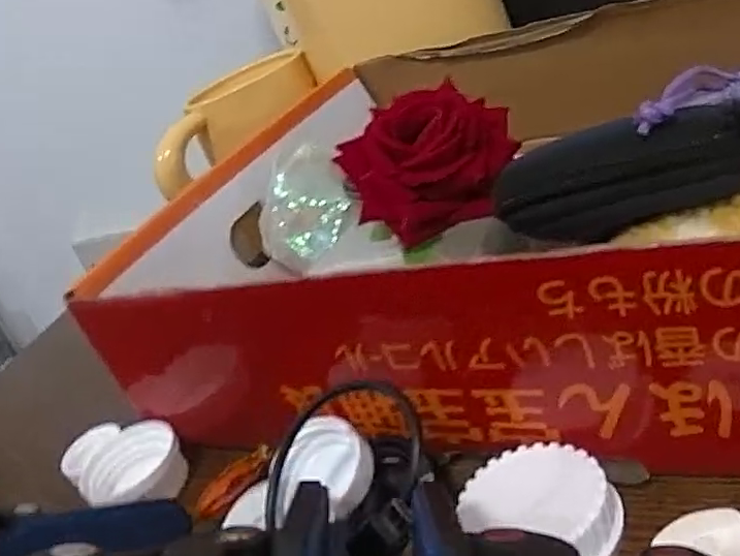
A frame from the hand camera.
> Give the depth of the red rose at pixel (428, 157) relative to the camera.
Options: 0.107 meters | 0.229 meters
0.229 meters
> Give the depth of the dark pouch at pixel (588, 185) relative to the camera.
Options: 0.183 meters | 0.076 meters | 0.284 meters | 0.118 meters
0.183 meters
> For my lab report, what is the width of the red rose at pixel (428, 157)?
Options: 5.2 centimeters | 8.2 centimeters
5.2 centimeters
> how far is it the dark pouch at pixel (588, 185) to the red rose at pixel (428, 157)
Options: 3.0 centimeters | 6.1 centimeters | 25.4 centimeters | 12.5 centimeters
6.1 centimeters
